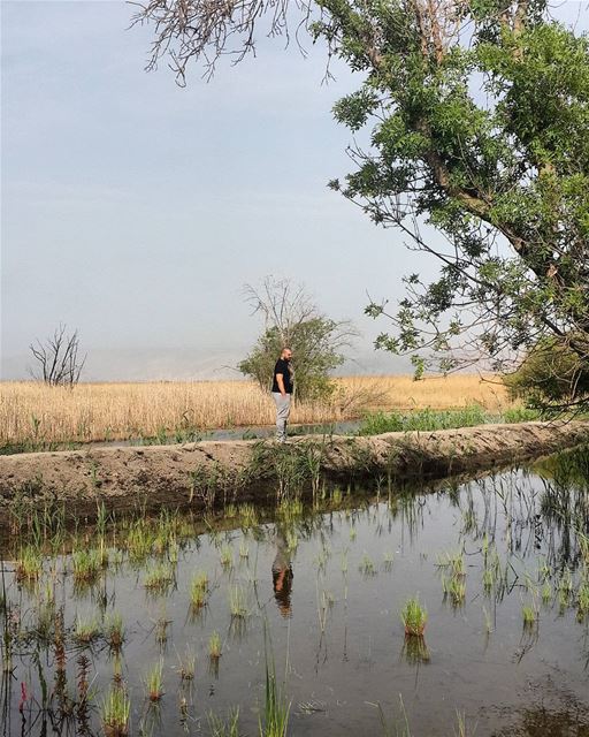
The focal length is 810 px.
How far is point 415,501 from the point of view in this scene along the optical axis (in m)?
12.2

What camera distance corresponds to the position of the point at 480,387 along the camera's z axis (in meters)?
39.1

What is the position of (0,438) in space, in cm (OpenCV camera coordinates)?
(-677, 160, 1870)

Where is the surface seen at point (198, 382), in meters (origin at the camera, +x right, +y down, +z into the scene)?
(-3.49, 0.52, 29.52)

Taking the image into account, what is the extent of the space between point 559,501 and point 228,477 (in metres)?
4.78

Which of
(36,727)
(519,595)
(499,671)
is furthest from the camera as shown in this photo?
(519,595)

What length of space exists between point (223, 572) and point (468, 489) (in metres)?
6.30

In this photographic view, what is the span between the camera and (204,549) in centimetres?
891

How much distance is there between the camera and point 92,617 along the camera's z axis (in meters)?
6.12

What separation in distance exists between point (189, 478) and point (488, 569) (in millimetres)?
5278

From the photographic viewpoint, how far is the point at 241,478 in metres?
12.2

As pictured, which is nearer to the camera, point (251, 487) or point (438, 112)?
point (438, 112)

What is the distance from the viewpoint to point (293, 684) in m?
5.05

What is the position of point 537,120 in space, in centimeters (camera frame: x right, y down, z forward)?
(300, -306, 1001)

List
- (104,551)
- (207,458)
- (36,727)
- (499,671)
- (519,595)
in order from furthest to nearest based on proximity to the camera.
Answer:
(207,458) → (104,551) → (519,595) → (499,671) → (36,727)

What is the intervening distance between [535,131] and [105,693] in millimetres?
8314

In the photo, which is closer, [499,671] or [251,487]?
[499,671]

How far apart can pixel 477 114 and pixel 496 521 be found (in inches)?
201

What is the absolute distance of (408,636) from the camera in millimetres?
5898

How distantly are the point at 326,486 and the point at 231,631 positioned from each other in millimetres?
7184

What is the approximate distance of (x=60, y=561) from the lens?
835 centimetres

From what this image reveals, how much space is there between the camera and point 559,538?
30.3ft

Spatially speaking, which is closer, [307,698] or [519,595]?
[307,698]
